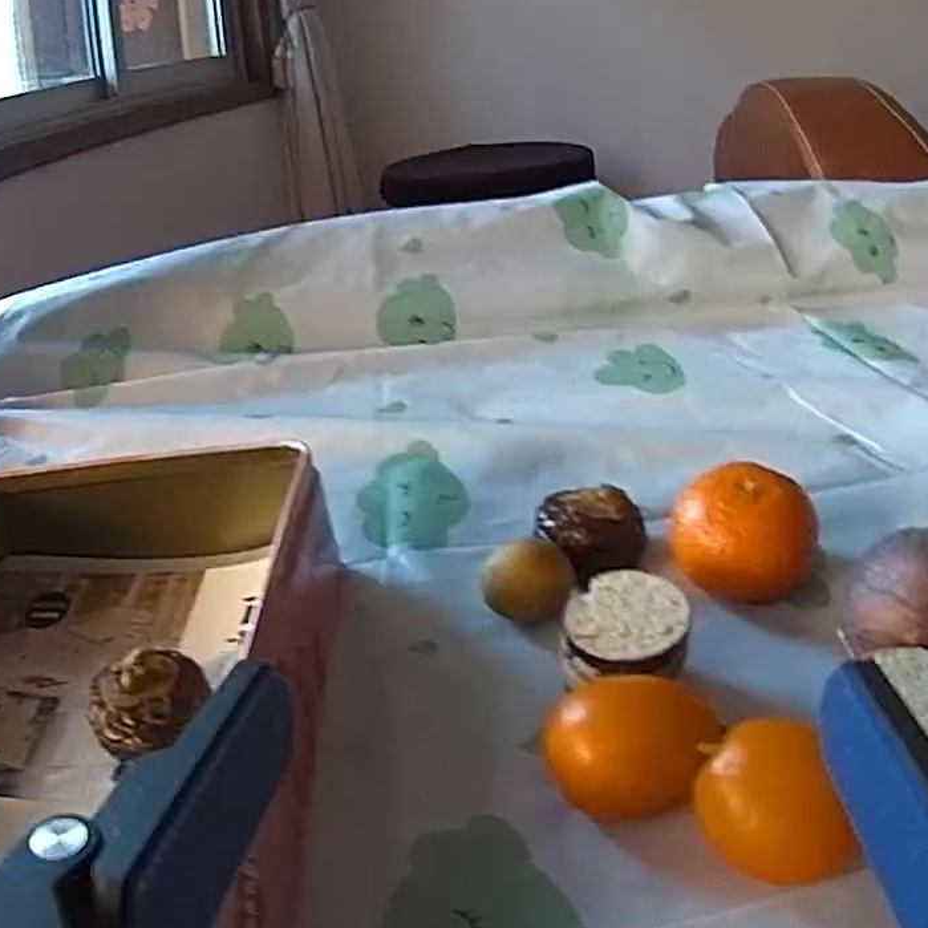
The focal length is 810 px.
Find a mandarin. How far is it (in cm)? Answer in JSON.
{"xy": [742, 531], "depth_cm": 23.0}
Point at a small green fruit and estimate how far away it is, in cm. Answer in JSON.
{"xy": [527, 578], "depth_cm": 23.3}
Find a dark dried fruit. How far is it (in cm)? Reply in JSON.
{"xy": [591, 529], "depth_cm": 25.2}
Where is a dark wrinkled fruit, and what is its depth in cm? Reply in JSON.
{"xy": [149, 701], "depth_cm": 18.5}
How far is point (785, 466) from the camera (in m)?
0.31
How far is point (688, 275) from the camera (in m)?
0.46
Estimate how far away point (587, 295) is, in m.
0.45
